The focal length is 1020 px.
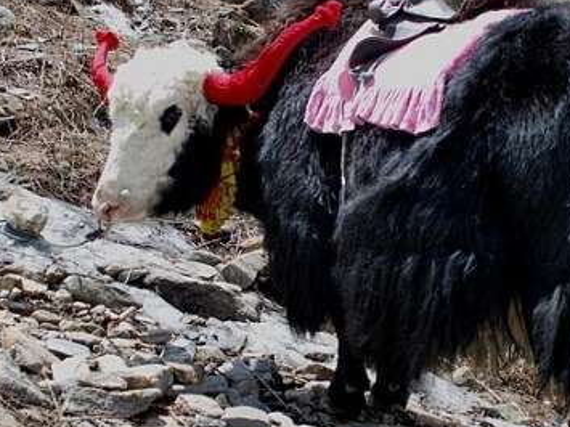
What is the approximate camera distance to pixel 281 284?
3005 mm

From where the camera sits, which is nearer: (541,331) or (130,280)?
(541,331)

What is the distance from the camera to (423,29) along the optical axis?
282cm

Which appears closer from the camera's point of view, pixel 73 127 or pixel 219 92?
pixel 219 92

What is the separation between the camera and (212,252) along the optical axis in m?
4.34

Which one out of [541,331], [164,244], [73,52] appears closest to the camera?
[541,331]

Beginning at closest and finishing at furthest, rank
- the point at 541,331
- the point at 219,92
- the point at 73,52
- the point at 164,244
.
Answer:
the point at 541,331, the point at 219,92, the point at 164,244, the point at 73,52

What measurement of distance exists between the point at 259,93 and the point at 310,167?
1.10ft

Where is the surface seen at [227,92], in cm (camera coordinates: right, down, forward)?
(-17, -36, 306)

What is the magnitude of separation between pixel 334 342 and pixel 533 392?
764 millimetres

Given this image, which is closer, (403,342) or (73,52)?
(403,342)

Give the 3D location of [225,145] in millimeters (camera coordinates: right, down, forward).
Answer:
(-185, -213, 3195)

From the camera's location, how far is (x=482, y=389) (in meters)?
3.72

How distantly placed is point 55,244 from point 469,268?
74.7 inches

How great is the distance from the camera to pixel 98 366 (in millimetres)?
2832

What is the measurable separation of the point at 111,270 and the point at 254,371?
2.47ft

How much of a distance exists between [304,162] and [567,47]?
2.75 ft

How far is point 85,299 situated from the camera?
11.1 ft

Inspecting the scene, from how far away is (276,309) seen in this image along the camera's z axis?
389 centimetres

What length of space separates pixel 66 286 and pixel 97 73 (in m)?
0.71

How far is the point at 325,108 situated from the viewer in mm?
2791

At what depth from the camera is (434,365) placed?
2.53 meters

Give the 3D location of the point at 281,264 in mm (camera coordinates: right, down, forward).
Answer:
(-9, 148, 2977)
